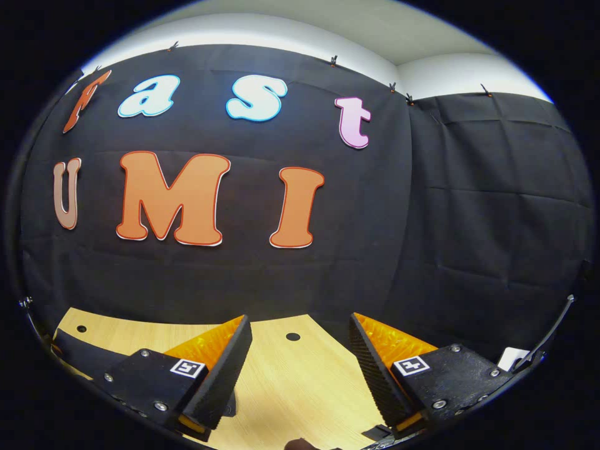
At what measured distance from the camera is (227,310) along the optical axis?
2.114 ft

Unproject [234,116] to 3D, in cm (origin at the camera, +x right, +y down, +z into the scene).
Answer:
(-19.4, -37.4, 49.8)

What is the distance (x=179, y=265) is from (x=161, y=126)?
488 mm

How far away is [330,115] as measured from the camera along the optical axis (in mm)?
629

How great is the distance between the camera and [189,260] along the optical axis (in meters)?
0.542

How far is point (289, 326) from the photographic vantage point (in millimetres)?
714

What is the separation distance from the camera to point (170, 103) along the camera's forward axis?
0.399 metres

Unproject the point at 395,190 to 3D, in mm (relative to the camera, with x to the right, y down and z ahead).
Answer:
(431, -177, 818)

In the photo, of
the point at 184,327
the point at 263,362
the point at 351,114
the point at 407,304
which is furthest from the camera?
the point at 407,304

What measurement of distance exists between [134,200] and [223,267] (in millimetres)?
370

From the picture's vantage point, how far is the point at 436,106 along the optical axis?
0.669m

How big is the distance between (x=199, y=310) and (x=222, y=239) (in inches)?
13.06

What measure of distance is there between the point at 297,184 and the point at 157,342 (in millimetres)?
796

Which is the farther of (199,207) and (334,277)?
(334,277)

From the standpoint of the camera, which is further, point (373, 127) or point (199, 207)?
point (373, 127)

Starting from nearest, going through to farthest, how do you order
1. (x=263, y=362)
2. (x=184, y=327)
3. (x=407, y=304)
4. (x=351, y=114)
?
(x=263, y=362)
(x=184, y=327)
(x=351, y=114)
(x=407, y=304)

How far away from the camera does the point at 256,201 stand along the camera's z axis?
23.21 inches

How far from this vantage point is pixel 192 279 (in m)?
0.561

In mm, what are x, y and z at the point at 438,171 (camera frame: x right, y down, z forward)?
(627, -280, 716)

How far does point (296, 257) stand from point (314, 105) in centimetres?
63.0

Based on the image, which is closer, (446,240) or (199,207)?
(199,207)

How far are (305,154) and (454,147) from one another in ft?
2.345

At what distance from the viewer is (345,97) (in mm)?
640
